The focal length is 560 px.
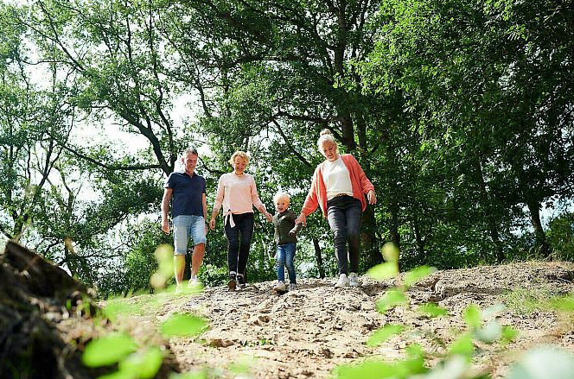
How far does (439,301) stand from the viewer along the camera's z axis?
666 cm

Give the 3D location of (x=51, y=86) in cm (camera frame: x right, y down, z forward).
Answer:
(-977, -427, 2335)

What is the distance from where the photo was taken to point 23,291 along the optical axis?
1669mm

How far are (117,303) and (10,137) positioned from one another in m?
21.1

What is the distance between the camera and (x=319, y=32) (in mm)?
19192

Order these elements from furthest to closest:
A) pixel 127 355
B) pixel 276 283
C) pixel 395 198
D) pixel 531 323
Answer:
pixel 395 198 → pixel 276 283 → pixel 531 323 → pixel 127 355

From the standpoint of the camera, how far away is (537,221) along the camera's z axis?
753 inches

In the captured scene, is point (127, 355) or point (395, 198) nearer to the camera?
point (127, 355)

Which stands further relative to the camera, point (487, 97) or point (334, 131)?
point (334, 131)

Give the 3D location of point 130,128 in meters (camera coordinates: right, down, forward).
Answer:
(-6.48, -2.55, 23.39)

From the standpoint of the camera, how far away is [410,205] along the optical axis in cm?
1754

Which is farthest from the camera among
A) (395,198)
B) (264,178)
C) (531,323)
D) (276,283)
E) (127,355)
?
(264,178)

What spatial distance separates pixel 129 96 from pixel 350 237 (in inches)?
630

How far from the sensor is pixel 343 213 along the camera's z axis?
7.41 m

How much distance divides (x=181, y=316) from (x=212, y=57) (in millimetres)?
19082

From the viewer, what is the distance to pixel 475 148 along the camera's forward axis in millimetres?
13693

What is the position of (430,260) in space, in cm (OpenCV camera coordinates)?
(474, 235, 1867)

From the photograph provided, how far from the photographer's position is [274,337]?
4356 mm

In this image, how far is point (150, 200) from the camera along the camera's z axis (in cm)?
2113

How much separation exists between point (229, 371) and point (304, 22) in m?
17.9

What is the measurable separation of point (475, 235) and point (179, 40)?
1254 cm

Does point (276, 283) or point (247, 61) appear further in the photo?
point (247, 61)

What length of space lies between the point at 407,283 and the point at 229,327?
11.5 ft
